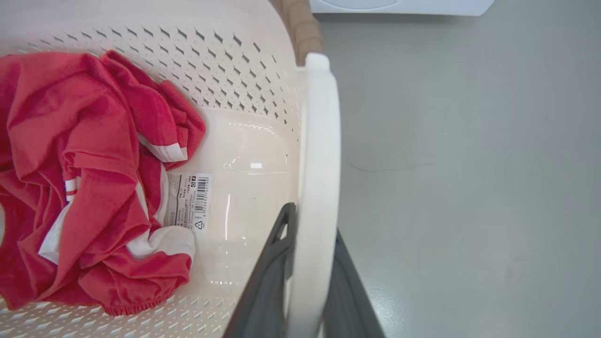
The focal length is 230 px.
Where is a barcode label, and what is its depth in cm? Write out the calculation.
Pixel: (190, 202)
Opposite edges: (186, 227), (190, 174)
Span in pixels = √((190 - 186)² + (227 - 174)²) = 53 px
Actual span ≈ 5.1 cm
Depth = focal length · actual span / span in pixels = 230 · 5.1 / 53 = 22.1 cm
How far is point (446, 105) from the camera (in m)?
0.236
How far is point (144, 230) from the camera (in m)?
0.181
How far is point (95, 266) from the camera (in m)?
0.174
